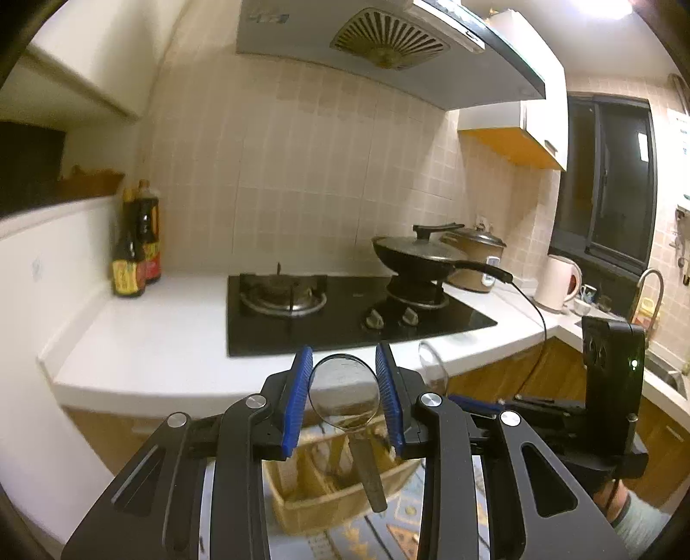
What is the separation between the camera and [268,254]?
0.886 meters

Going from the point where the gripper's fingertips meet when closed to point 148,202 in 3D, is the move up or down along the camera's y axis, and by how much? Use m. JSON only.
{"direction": "up", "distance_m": 0.264}

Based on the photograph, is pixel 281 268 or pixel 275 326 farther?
pixel 281 268

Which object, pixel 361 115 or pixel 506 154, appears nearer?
pixel 361 115

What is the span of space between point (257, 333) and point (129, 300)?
0.377m

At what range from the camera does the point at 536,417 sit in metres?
0.155

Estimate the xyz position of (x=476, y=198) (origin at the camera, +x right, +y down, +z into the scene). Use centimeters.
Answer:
(66.6, -44.1, 117.5)

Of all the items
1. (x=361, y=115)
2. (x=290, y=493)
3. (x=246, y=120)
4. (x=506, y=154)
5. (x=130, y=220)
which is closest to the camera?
(x=290, y=493)

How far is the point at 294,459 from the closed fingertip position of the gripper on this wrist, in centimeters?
21.0

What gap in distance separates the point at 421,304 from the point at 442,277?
102 millimetres

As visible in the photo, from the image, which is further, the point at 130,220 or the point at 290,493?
the point at 130,220

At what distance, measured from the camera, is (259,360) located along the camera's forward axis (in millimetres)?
421

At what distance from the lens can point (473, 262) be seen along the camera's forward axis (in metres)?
0.610

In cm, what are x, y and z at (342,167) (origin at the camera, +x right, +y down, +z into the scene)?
(-1.0, -41.8, 87.6)

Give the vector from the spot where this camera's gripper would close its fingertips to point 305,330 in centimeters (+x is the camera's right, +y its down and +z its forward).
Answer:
(-8.1, 5.6, 40.8)

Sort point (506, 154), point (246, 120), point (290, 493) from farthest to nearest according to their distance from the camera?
point (506, 154), point (246, 120), point (290, 493)

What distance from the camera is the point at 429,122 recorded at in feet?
3.056

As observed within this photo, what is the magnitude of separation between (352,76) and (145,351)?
1.039 metres

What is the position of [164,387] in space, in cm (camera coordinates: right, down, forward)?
(-26.4, 14.9, 30.2)

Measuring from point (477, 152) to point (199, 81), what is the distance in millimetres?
1243

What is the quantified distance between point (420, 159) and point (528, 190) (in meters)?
0.753

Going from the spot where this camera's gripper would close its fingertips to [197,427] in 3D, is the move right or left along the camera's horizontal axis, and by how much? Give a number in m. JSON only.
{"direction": "left", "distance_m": 0.046}

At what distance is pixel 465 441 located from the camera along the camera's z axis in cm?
5.9

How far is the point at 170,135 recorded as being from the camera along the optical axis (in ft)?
1.969

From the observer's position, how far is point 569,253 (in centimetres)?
118.8

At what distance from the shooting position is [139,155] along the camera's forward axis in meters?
0.577

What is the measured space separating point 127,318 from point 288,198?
0.621 meters
